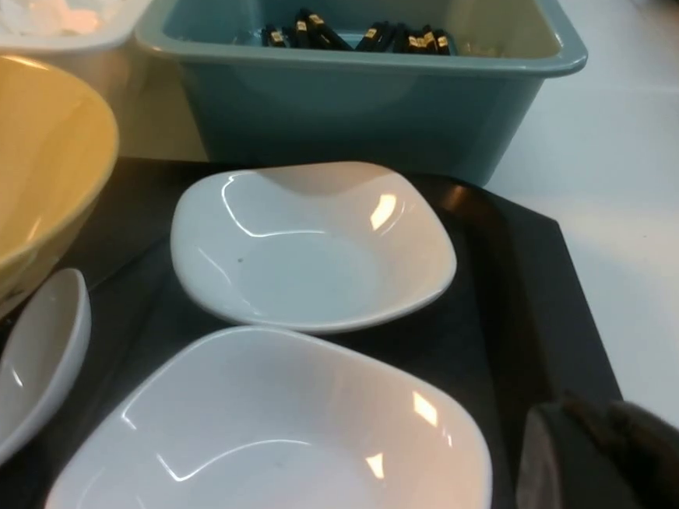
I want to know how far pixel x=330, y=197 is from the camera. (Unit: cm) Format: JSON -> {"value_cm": 37.9}
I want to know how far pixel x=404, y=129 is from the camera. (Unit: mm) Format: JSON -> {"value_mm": 393}
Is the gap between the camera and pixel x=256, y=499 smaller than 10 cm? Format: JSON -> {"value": false}
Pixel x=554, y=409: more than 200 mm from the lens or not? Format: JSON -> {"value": false}
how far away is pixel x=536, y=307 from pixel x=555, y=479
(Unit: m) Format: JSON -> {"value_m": 0.218}
